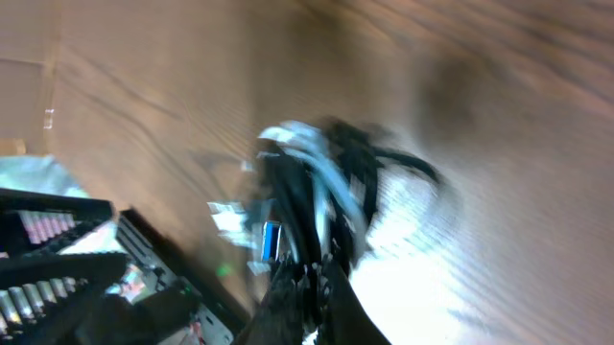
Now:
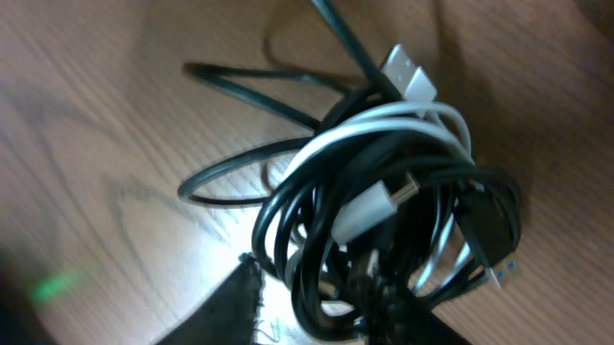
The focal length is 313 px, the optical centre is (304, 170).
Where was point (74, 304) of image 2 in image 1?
[239, 269]
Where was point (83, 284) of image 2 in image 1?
[243, 255]
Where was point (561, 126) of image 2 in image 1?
[471, 102]
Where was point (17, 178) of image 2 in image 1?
[202, 202]
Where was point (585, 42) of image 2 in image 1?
[468, 59]
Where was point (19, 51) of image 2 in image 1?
[198, 133]
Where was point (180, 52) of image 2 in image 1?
[276, 113]
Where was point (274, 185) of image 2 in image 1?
hidden
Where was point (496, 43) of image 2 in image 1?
[426, 70]
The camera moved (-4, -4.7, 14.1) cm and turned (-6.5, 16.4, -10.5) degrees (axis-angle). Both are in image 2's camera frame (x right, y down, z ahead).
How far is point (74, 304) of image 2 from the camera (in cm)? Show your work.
Match in image 1: (239, 269)
Lens distortion: small
Corrected for the turn = (239, 269) rotated by (6.5, -16.4, 10.5) degrees = (124, 217)
Disparity in y = 217 - 304 = -87 px
Pixels from centre = 217 - 170 = 47 px
Depth = (focal length * move down - pixels from centre * move ahead) / disparity = (313 * (-4.7) - 47 * 14.1) / (-87) = (-1471.1 - 662.7) / (-87) = -2133.8 / (-87) = 24.5 cm
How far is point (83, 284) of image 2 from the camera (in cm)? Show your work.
Match in image 1: (243, 255)
Lens distortion: small
Corrected for the turn = (243, 255) rotated by (6.5, -16.4, 10.5) degrees = (132, 203)
Disparity in y = 203 - 284 = -81 px
Pixels from centre = 203 - 170 = 33 px
Depth = (focal length * move down - pixels from centre * move ahead) / disparity = (313 * (-4.7) - 33 * 14.1) / (-81) = (-1471.1 - 465.3) / (-81) = -1936.4 / (-81) = 23.9 cm
